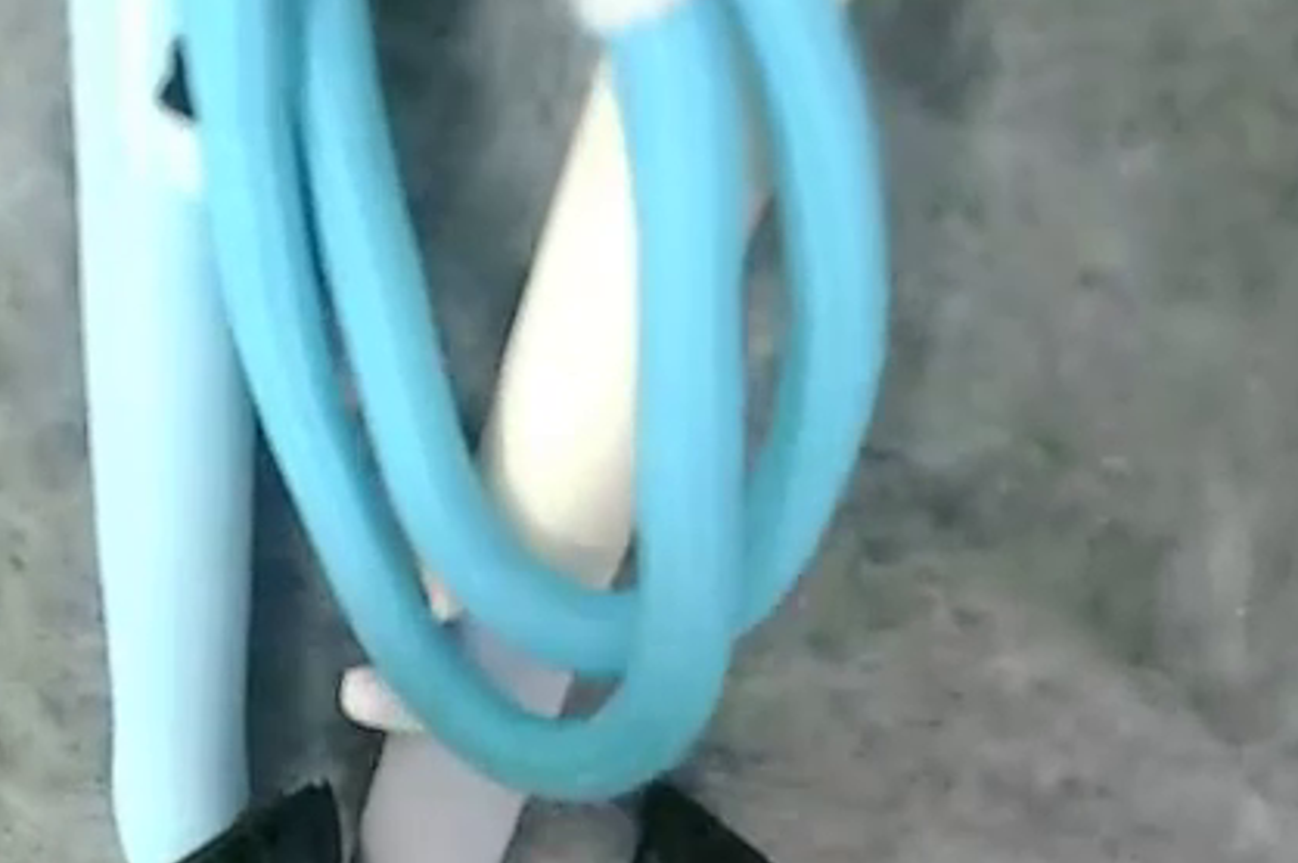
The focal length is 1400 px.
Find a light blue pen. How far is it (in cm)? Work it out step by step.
Pixel: (166, 389)
Opposite edges: (84, 381), (236, 371)
Size in pixels = sqrt((236 - 84)^2 + (381 - 371)^2) = 152 px
Physical size ≈ 1.1 cm
Distance = focal length * physical size / size in pixels = 1400 * 1.1 / 152 = 10.1 cm
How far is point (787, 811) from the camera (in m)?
0.12
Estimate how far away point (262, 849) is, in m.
0.11
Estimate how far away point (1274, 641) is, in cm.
10.7
